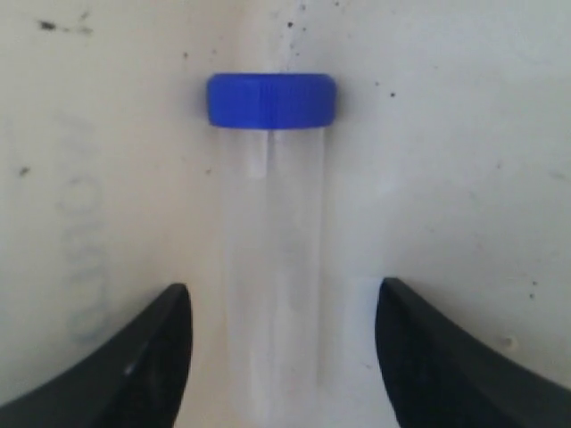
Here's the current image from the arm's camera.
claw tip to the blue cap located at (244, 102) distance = 2.3 in
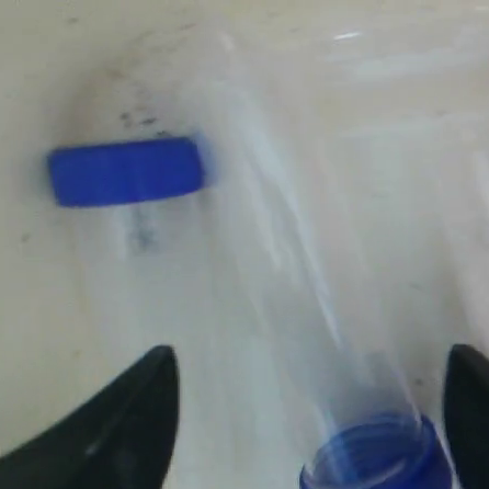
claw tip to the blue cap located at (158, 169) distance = 2.3 in
